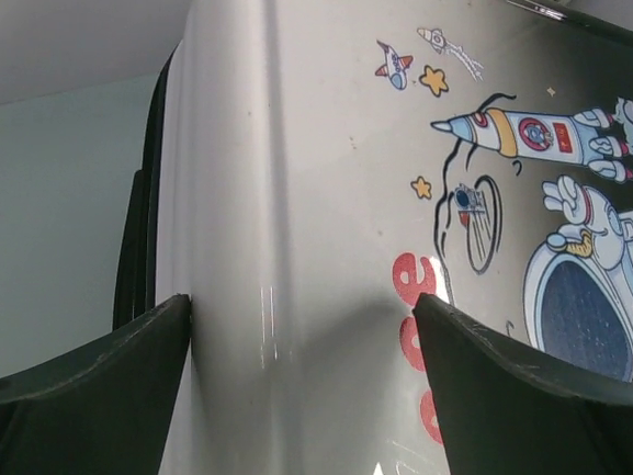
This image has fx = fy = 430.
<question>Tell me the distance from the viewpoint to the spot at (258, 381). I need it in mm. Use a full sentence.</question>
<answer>Seen from the camera, the spot at (258, 381) lies at a depth of 122 mm.</answer>
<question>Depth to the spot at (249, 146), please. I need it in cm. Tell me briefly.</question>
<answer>The depth of the spot at (249, 146) is 14.4 cm.</answer>
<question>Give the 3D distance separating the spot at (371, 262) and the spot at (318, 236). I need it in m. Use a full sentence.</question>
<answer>The direct distance between the spot at (371, 262) and the spot at (318, 236) works out to 0.023 m.</answer>
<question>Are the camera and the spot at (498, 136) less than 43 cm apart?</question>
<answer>yes</answer>
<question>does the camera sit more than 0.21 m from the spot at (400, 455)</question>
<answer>no</answer>
